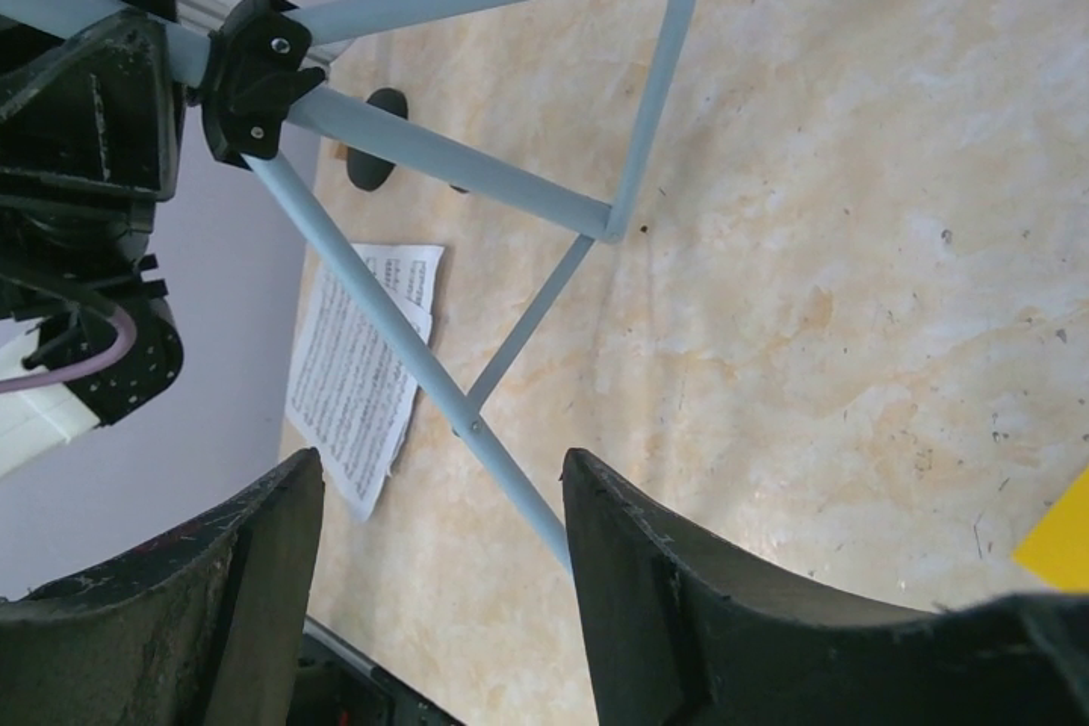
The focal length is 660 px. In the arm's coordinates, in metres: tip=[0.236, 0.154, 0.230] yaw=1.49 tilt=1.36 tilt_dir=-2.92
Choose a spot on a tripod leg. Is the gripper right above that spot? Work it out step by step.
Tripod leg: at (424, 365)
Going straight down, the gripper lands at: (877, 518)
Offset right in the image ≈ -0.107 m
Offset up in the image ≈ 0.065 m
Image right, in the arm's axes = (cos(yaw), sin(yaw)) = (cos(1.49), sin(1.49)) = (0.081, 0.997)
Image up, in the arm's axes = (-sin(yaw), cos(yaw)) = (-0.997, 0.081)
Move = offset right × image right + offset up × image up = -0.107 × (0.081, 0.997) + 0.065 × (-0.997, 0.081) = (-0.073, -0.101) m
New position = tip + move = (0.236, 0.154) + (-0.073, -0.101) = (0.163, 0.053) m
Distance to move = √((-0.073)² + (-0.101)²) = 0.125 m
Lined up (within 0.02 m)? 0.125 ≥ 0.02, so no
